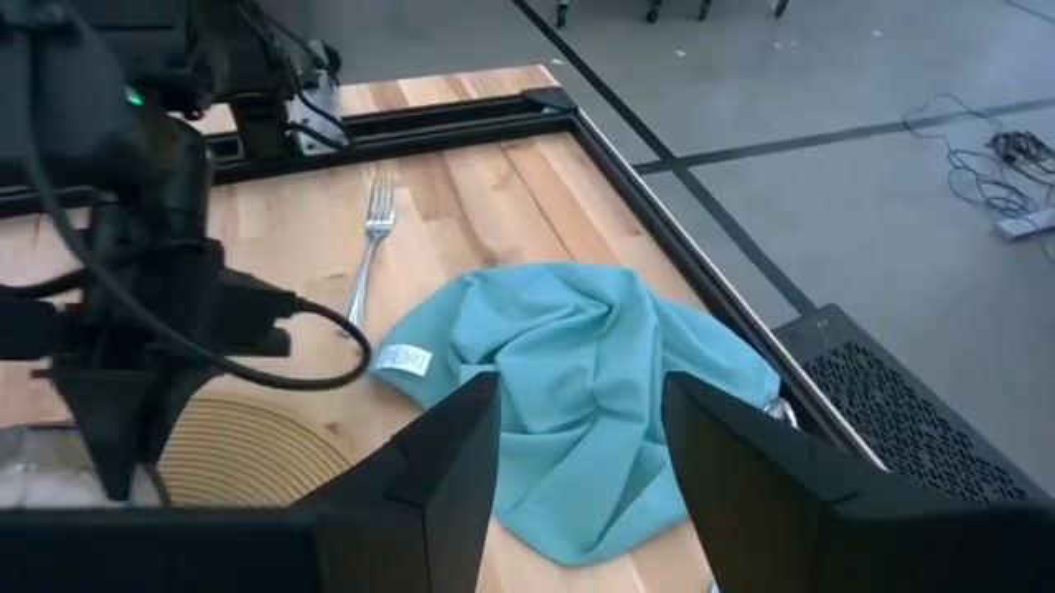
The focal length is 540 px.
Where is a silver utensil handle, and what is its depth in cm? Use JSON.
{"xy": [371, 246], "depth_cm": 53.5}
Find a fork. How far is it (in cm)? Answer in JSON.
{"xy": [383, 205], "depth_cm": 57.9}
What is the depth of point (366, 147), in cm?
62.4
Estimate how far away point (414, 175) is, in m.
0.619
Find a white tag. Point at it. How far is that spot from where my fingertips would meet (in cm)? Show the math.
Where the fingertips would meet: at (582, 393), depth ≈ 10.9 cm
White tag: at (401, 356), depth ≈ 41.3 cm
Forward = object depth - fingertip depth = 41.3 - 10.9 = 30.4 cm
Right of the fingertips ≈ -11.1 cm
Down from the fingertips ≈ 2.4 cm
Straight-line distance = √(forward² + right² + down²) = √(30.4² + (-11.1)² + 2.4²) = 32.5 cm
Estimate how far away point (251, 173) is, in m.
0.589
